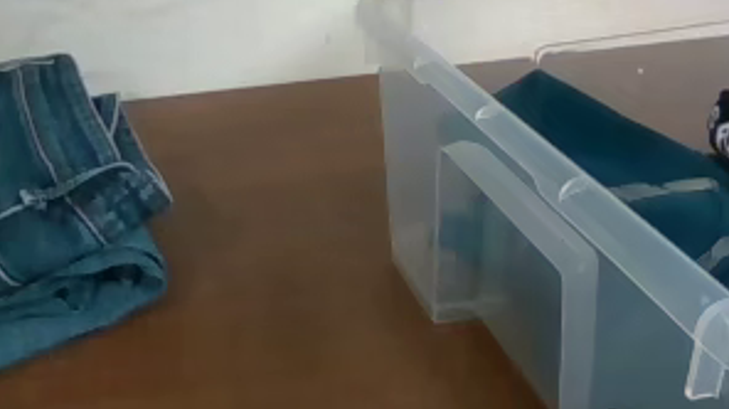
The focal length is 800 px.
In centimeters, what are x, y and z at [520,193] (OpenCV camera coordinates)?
(4.6, -0.4, 25.9)

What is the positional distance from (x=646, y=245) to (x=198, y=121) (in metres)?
0.405

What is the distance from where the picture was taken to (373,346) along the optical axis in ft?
1.220

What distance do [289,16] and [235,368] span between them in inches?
12.77

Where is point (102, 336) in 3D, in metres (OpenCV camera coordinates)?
(-0.124, 0.063, 0.365)

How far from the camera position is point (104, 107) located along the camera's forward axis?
464mm

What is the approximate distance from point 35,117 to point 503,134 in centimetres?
29.6

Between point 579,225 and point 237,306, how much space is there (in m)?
0.209

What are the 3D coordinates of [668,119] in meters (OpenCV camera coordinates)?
(0.159, -0.046, 0.462)

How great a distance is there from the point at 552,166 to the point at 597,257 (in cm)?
2.8

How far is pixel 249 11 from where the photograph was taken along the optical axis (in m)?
0.585

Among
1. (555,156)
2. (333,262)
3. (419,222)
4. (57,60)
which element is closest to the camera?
(555,156)

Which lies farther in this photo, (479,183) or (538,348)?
(538,348)

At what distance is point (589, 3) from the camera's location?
0.414 meters

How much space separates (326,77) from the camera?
0.633m

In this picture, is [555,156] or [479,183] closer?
[555,156]

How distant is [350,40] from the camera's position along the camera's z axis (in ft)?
2.049

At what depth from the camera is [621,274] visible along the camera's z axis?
23.1 centimetres

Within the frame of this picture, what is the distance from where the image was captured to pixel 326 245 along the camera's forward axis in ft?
1.440

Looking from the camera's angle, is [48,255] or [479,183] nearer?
[479,183]

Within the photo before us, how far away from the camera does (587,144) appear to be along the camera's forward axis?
378 millimetres

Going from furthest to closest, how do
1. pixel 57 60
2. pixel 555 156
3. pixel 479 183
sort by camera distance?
pixel 57 60 > pixel 479 183 > pixel 555 156

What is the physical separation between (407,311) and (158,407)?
0.128m
